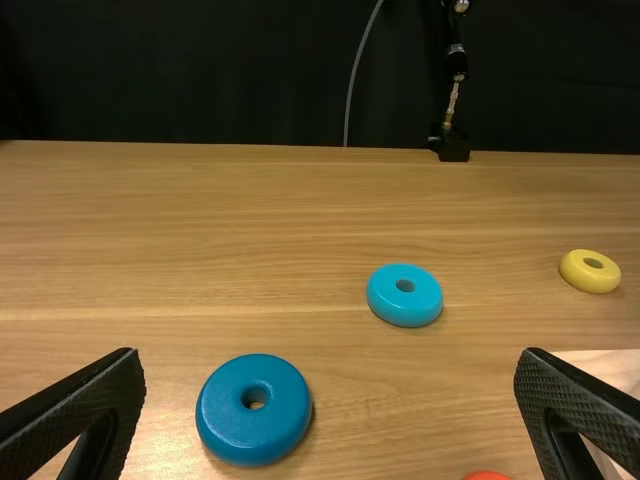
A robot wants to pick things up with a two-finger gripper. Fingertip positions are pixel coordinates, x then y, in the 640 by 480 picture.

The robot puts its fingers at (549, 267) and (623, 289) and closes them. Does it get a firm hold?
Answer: Yes

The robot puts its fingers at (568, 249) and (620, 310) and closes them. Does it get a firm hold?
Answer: Yes

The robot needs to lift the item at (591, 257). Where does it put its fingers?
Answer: [[547, 259], [628, 295]]

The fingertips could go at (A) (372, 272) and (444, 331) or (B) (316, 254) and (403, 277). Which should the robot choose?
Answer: A

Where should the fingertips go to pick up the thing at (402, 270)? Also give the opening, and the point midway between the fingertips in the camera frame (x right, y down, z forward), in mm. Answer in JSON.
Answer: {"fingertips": [[354, 287], [453, 313]], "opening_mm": 82, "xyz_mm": [66, 51, 324]}

